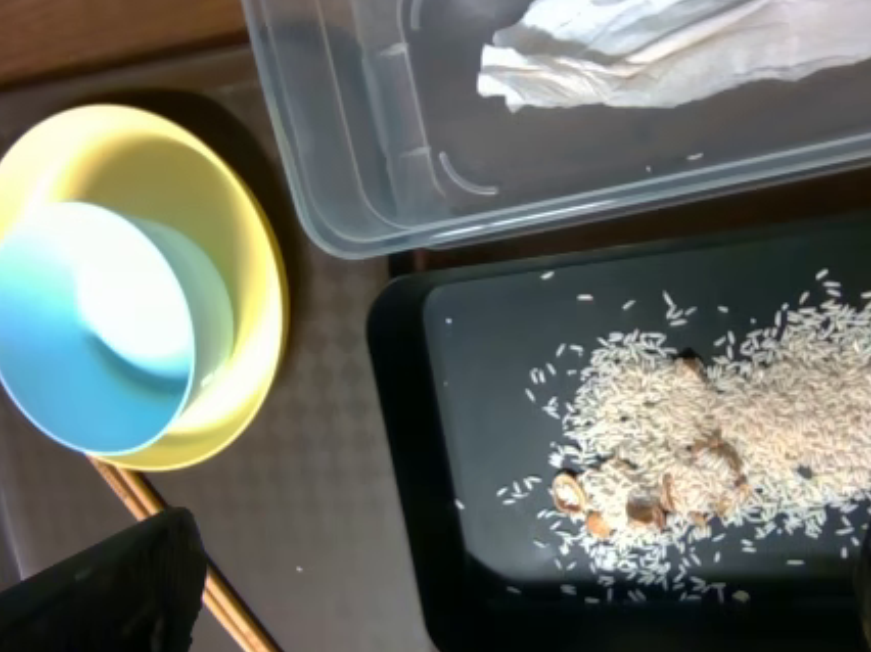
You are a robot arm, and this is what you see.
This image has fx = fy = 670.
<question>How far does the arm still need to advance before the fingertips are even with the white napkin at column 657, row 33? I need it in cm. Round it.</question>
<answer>Looks like 20 centimeters.</answer>
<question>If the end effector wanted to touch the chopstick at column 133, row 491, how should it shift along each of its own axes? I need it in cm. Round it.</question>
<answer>In the end effector's own frame, reaching the chopstick at column 133, row 491 takes a move of 22 centimeters to the left, 17 centimeters down and 23 centimeters forward.</answer>
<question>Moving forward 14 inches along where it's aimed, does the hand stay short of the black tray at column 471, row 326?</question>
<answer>no</answer>
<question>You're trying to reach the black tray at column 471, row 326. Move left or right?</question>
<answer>Left!</answer>
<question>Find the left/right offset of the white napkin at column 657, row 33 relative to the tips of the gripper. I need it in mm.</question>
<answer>51 millimeters to the right, roughly.</answer>
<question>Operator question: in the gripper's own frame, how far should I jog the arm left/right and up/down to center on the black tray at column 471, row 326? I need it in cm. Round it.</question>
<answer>Go 3 centimeters to the left and 6 centimeters down.</answer>
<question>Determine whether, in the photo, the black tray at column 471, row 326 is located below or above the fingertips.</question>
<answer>In the photo, the black tray at column 471, row 326 is above the fingertips.</answer>
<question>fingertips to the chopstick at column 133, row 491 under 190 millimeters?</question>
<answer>no</answer>
